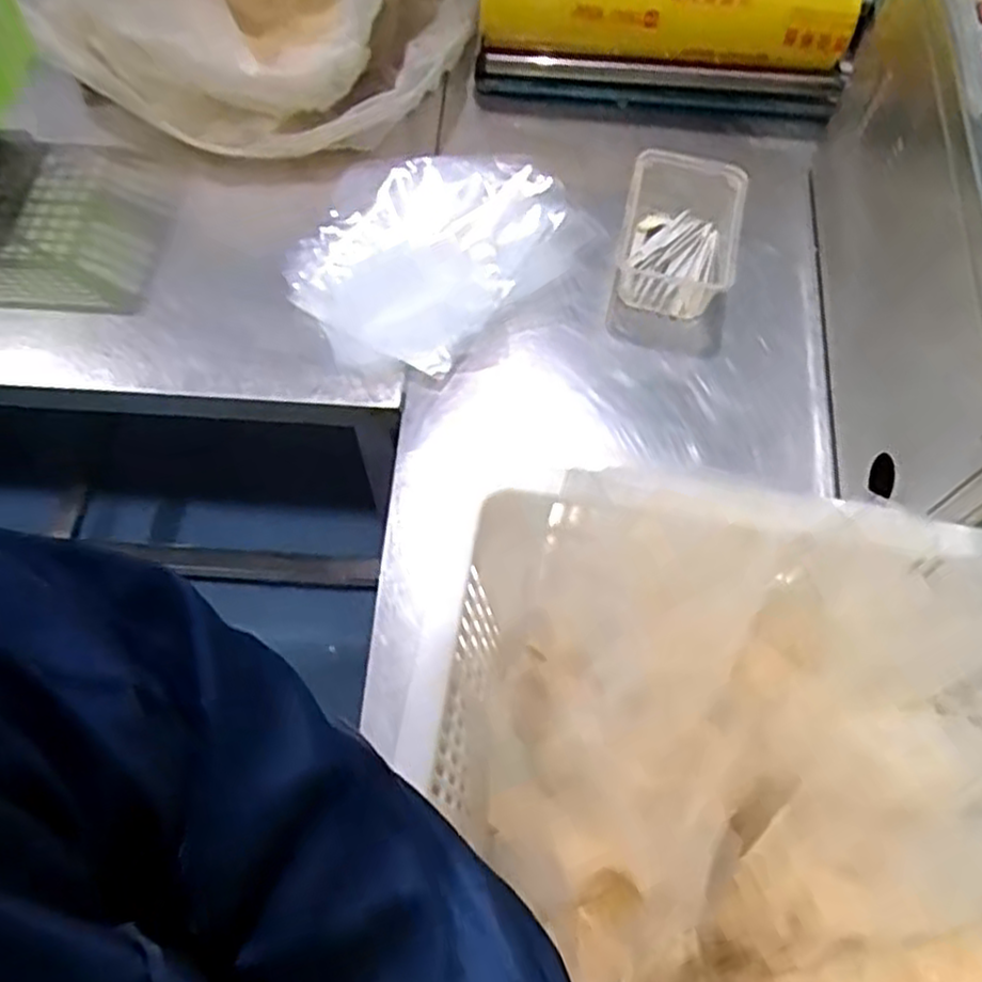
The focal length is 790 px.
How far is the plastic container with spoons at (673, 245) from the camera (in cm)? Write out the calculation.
Edges: (694, 156), (667, 317)
Actual span ≈ 17.2 cm
Span in the image = √((694 − 667)² + (317 − 156)²) = 163 px
Distance from the camera = focal length × actual span / span in the image = 790 × 17.2 / 163 = 83.4 cm
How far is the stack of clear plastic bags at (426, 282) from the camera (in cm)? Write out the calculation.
Edges: (524, 164), (352, 366)
Actual span ≈ 28.3 cm
Span in the image = √((524 − 352)² + (366 − 164)²) = 265 px
Distance from the camera = focal length × actual span / span in the image = 790 × 28.3 / 265 = 84.4 cm
